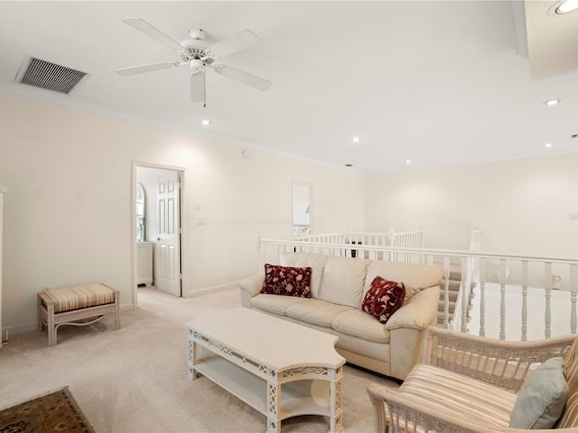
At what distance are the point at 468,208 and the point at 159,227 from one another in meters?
6.87

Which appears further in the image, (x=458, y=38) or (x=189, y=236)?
(x=189, y=236)

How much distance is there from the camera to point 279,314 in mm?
2990

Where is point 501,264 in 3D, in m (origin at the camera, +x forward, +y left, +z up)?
(2.41, -1.68, -0.39)

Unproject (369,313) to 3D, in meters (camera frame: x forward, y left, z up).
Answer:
(2.56, -0.69, -0.83)

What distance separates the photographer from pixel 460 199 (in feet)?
23.9

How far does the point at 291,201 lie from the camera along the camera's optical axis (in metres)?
6.41

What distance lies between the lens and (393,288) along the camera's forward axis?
2500 mm

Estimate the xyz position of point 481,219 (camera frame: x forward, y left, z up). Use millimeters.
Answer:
(6959, -4421, -63)

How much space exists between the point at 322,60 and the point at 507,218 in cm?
617

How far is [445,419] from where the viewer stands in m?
1.05

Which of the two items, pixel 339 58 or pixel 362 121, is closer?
pixel 339 58

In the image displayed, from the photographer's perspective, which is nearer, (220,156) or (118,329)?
(118,329)

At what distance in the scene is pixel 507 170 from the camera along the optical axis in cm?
669

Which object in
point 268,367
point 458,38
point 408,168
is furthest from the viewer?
point 408,168

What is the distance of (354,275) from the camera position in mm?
2989

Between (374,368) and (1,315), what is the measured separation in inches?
141

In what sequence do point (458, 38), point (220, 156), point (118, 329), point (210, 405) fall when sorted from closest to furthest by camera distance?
point (210, 405) → point (458, 38) → point (118, 329) → point (220, 156)

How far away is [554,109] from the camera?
13.0 feet

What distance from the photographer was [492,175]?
22.5 ft

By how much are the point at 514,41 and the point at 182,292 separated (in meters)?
4.89

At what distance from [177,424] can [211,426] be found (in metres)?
0.21

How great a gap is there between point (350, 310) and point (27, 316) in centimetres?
350
